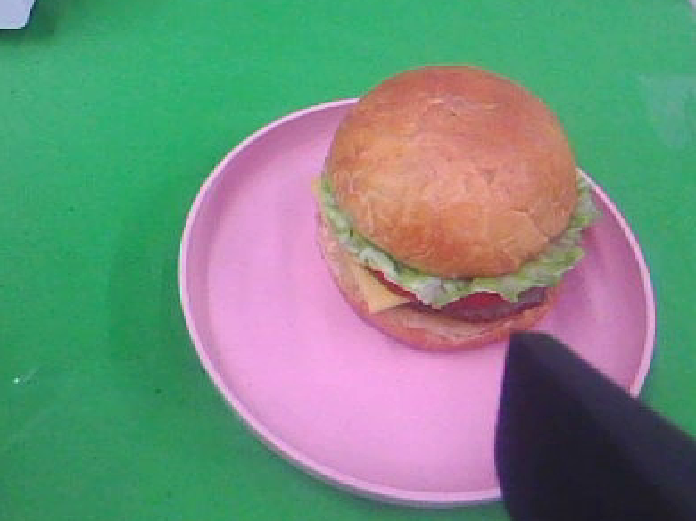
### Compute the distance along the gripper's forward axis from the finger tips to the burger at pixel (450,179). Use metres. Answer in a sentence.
The forward offset of the burger at pixel (450,179) from the gripper's fingertips along the gripper's axis is 0.225 metres.

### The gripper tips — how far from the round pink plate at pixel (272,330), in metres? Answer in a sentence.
Measured from the fingertips, the round pink plate at pixel (272,330) is 0.281 metres away.

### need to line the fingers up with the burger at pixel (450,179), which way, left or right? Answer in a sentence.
With the gripper as reference, the burger at pixel (450,179) sits to the right.

